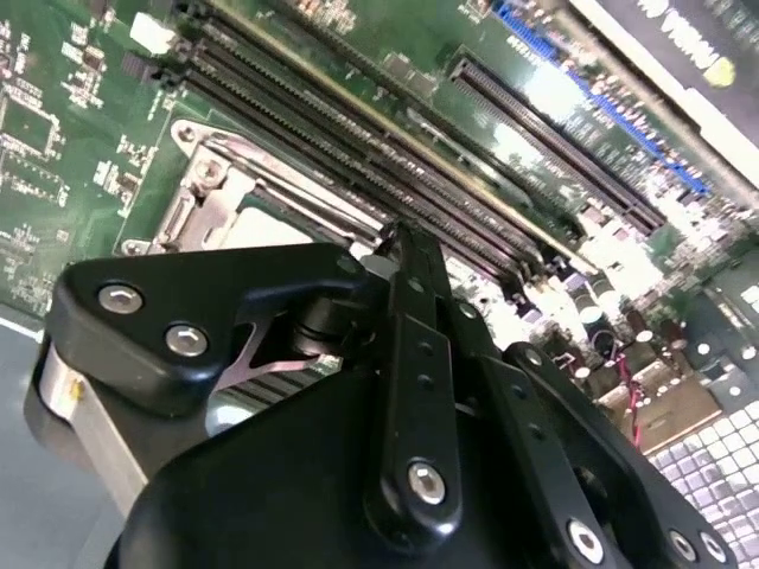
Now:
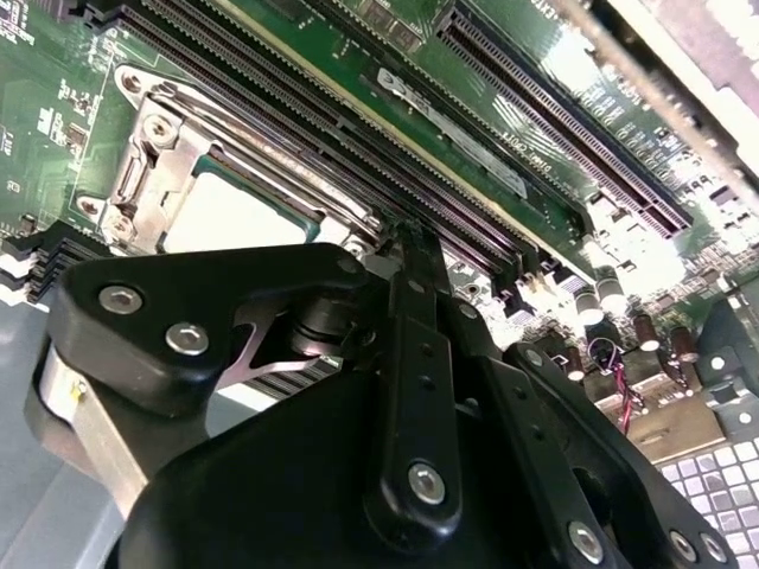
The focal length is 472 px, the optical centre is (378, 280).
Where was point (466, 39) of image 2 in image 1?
[474, 82]
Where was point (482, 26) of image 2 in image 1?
[486, 71]
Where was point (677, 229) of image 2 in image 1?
[655, 227]
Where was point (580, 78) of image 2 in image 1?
[563, 110]
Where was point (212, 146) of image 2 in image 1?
[256, 185]
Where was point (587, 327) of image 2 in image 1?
[587, 325]
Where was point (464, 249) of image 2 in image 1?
[476, 261]
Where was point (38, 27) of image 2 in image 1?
[108, 93]
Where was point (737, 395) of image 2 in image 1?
[724, 371]
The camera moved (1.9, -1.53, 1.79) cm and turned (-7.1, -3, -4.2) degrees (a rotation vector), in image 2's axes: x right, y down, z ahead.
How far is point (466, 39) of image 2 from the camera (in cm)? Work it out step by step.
Match in image 1: (474, 82)
Lens distortion: small
Without the rotation = (474, 82) rotated by (7.1, 3, 4.2) degrees = (525, 15)
Disparity in x = 525 - 466 = 59 px
Pixels from centre = 525 - 378 = 147 px
Depth = (focal length * move right - pixels from centre * move ahead) / disparity = (472 * 1.9 - 147 * 1.79) / 59 = (896.8 - 263.13) / 59 = 633.67 / 59 = 10.7 cm
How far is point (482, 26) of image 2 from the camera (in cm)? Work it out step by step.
Match in image 1: (486, 71)
Lens distortion: small
Without the rotation = (486, 71) rotated by (7.1, 3, 4.2) degrees = (539, 3)
Disparity in x = 539 - 482 = 57 px
Pixels from centre = 539 - 378 = 161 px
Depth = (focal length * move right - pixels from centre * move ahead) / disparity = (472 * 1.9 - 161 * 1.79) / 57 = (896.8 - 288.19) / 57 = 608.61 / 57 = 10.7 cm
